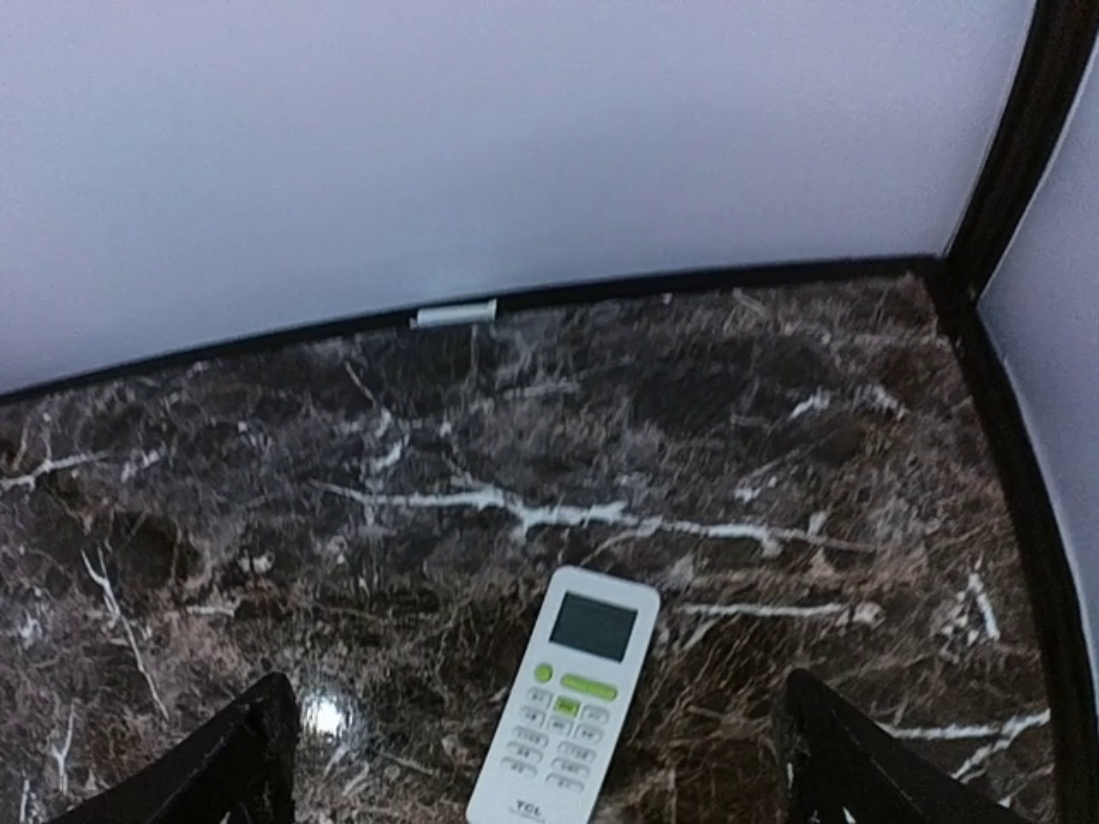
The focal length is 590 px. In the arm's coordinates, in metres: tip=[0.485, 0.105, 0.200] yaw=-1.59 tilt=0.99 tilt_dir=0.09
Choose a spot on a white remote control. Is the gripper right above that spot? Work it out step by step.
White remote control: pixel (562, 720)
Going straight down, the gripper lands at: (600, 722)
Error right in the picture ~ -0.018 m
Error up in the picture ~ 0.002 m
Picture right, in the arm's axes = (cos(yaw), sin(yaw)) = (cos(-1.59), sin(-1.59)) = (-0.019, -1.000)
Picture up, in the arm's axes = (-sin(yaw), cos(yaw)) = (1.000, -0.019)
Move = error right * picture right + error up * picture up = -0.018 * (-0.019, -1.000) + 0.002 * (1.000, -0.019) = (0.002, 0.018) m
Goal = tip + move = (0.485, 0.105) + (0.002, 0.018) = (0.487, 0.123) m
Length of the move = sqrt(0.002**2 + 0.018**2) = 0.018 m
Lined up (within 0.02 m)? 0.018 < 0.02, so yes
